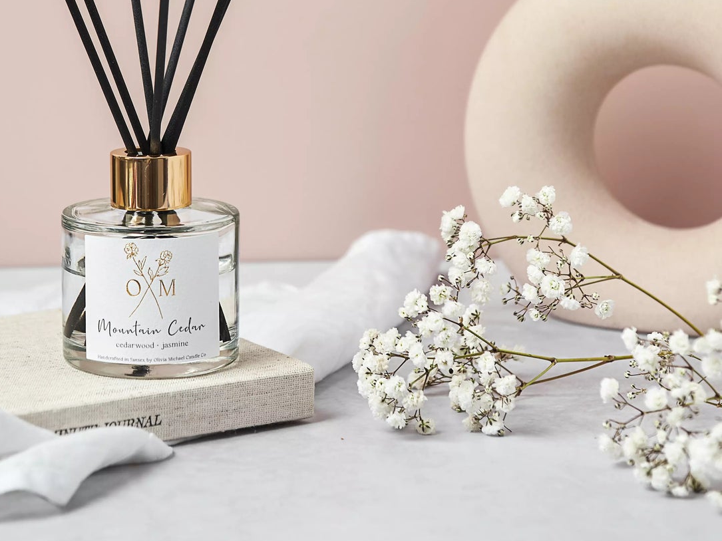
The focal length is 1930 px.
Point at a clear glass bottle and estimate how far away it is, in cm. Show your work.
Pixel: (150, 274)
Opposite edges: (150, 156), (150, 376)
Size in the image = 376 - 156 = 220 px
Physical size ≈ 8.7 cm
Distance from the camera = focal length · physical size / size in the image = 1930 · 8.7 / 220 = 76.3 cm
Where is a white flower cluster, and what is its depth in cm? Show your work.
Pixel: (442, 345)
Opposite edges: (420, 433), (464, 209)
Size in the image = √((464 - 420)² + (433 - 209)²) = 228 px
Physical size ≈ 9.2 cm
Distance from the camera = focal length · physical size / size in the image = 1930 · 9.2 / 228 = 77.9 cm
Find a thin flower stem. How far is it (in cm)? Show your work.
Pixel: (626, 280)
Opposite edges: (514, 238), (702, 332)
Size in the image = √((702 - 514)² + (332 - 238)²) = 210 px
Physical size ≈ 8.7 cm
Distance from the camera = focal length · physical size / size in the image = 1930 · 8.7 / 210 = 80.0 cm
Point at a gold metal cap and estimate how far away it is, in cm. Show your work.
Pixel: (151, 180)
Opposite edges: (112, 182), (191, 180)
Size in the image = √((191 - 112)² + (182 - 180)²) = 79 px
Physical size ≈ 3.1 cm
Distance from the camera = focal length · physical size / size in the image = 1930 · 3.1 / 79 = 75.7 cm
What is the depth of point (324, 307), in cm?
89.5
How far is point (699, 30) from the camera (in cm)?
92.7
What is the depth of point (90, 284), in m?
0.762
